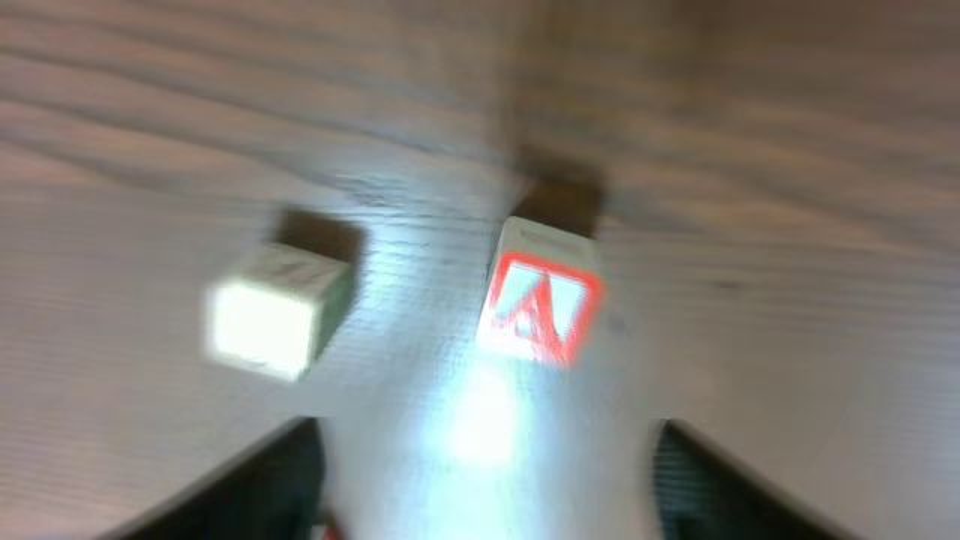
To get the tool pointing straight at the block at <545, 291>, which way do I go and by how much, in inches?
Right: 0.7 inches and up: 0.3 inches.
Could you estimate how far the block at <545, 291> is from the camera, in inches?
5.2 inches.
